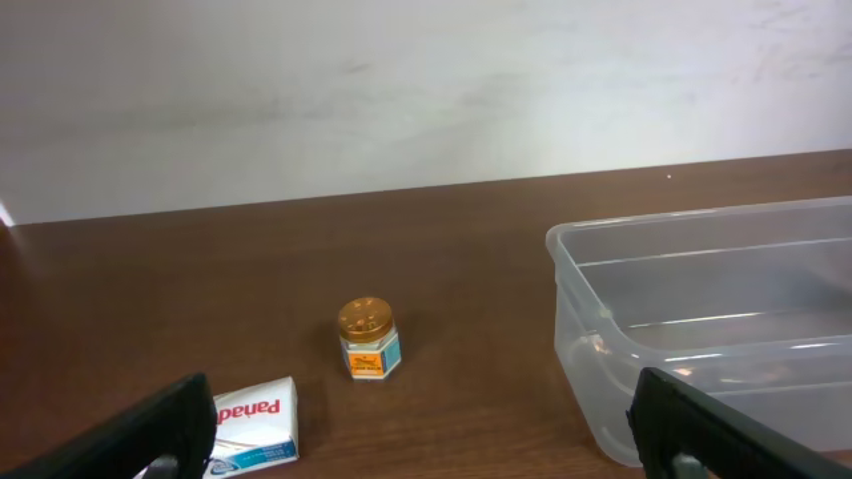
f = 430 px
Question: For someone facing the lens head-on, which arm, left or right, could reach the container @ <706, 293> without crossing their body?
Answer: left

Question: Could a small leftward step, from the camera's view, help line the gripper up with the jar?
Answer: yes

